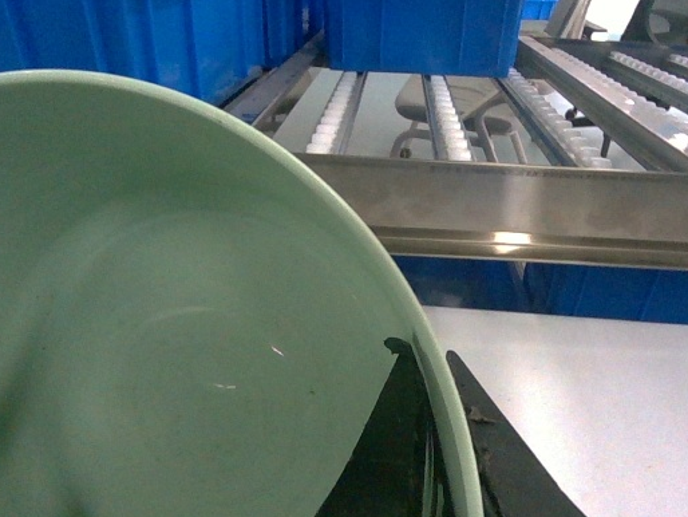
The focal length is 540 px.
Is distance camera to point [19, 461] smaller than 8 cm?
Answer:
no
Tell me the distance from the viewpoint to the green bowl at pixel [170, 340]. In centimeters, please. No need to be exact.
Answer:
roughly 12 cm
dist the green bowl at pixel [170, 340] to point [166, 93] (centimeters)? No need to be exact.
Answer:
roughly 7 cm
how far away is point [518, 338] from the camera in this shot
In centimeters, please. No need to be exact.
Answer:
roughly 57 cm
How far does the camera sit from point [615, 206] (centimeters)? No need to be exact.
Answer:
roughly 49 cm
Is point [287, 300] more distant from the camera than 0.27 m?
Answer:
no
